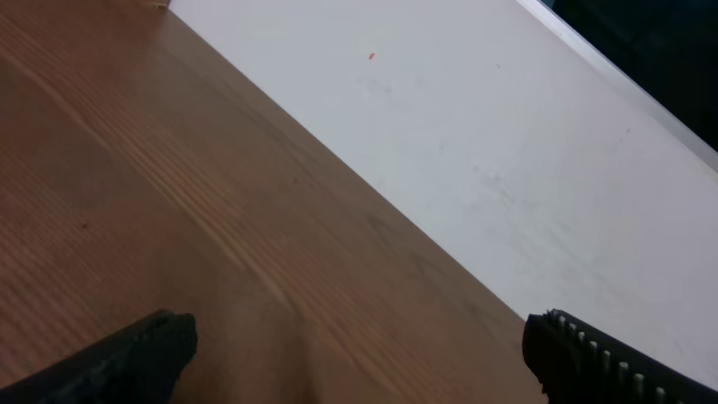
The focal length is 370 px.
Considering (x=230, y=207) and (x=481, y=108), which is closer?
(x=230, y=207)

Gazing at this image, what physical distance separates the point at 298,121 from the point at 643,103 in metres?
0.517

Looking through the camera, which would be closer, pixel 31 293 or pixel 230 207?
pixel 31 293

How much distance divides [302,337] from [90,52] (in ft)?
1.321

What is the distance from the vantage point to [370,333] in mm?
369

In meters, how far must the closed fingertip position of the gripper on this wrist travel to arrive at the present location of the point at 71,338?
0.205

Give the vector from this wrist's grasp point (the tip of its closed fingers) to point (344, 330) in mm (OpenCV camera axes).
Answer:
(-15, 89, 253)

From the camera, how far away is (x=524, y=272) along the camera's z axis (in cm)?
61.1

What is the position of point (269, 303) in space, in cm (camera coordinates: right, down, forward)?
(-7.9, 8.7, 31.6)

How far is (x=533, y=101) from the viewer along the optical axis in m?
0.530

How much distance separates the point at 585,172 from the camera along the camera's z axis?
0.540 metres

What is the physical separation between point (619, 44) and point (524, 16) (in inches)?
6.18

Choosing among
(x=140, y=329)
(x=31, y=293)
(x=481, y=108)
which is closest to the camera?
(x=140, y=329)

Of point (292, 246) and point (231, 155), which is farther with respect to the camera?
point (231, 155)

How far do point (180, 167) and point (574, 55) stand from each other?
0.524m

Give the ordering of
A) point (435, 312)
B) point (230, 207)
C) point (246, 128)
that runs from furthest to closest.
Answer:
point (246, 128) > point (435, 312) > point (230, 207)

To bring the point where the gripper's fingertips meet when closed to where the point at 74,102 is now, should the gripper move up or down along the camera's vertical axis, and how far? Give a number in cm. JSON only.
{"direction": "up", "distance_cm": 12.8}

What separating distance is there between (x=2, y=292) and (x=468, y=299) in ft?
1.712

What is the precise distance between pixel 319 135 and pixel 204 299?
0.409m

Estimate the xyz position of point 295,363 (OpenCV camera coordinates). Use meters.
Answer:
(-0.052, 0.127, 0.289)

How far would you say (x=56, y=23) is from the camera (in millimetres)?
416

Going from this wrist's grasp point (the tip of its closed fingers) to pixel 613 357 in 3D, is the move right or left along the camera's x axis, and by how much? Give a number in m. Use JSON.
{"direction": "right", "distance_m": 0.050}

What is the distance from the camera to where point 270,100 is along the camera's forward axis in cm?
64.1

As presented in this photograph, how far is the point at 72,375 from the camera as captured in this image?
0.203 feet

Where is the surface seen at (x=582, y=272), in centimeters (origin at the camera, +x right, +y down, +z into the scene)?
(35.8, 11.2, 58.5)

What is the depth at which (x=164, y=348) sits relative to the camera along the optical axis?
89 millimetres

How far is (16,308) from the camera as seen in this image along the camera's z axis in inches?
7.95
